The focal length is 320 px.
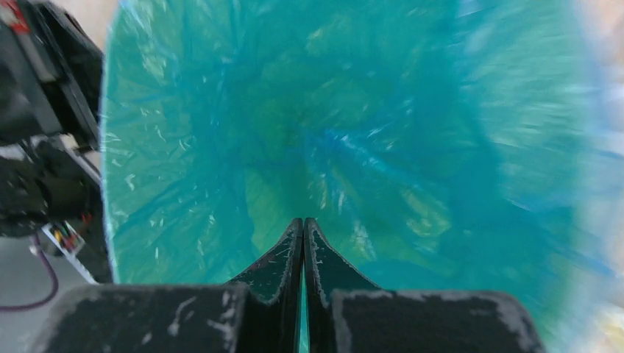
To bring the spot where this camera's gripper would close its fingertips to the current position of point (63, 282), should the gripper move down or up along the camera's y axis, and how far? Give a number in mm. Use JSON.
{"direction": "down", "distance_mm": 135}

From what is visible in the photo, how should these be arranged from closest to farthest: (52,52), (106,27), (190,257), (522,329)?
(522,329), (190,257), (52,52), (106,27)

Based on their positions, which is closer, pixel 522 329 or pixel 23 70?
pixel 522 329

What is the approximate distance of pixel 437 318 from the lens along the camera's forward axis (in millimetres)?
31

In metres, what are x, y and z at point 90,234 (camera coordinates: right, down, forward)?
(-0.322, 0.082, 0.456)

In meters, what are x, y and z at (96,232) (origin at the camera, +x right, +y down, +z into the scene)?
(-0.311, 0.077, 0.454)

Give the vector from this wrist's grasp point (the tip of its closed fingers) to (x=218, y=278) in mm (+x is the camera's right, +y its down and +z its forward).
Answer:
(-50, 37, 35)

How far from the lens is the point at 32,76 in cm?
19.6

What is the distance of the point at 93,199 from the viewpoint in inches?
17.85

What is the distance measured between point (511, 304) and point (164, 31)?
0.183 m

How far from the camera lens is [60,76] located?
8.06 inches

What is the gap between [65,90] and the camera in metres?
0.212

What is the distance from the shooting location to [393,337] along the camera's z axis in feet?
0.099

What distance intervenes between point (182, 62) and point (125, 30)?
29 millimetres

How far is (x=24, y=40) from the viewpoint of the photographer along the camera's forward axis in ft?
0.632

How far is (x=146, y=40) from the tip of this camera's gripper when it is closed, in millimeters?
121

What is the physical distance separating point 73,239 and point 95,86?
13.47 inches

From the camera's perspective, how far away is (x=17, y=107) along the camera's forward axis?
204 millimetres

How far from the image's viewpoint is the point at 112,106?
155mm

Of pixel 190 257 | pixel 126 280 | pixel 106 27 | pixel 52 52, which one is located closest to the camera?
pixel 126 280

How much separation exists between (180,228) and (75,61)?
0.147 meters

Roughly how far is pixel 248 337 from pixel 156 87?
0.544ft

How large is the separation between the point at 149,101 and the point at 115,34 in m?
0.034

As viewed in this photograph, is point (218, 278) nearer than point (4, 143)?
Yes

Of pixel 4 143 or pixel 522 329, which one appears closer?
pixel 522 329

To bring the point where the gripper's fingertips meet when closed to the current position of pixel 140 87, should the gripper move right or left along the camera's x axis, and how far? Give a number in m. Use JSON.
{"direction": "left", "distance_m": 0.085}

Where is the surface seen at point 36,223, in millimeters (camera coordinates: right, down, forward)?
(-325, 53, 370)
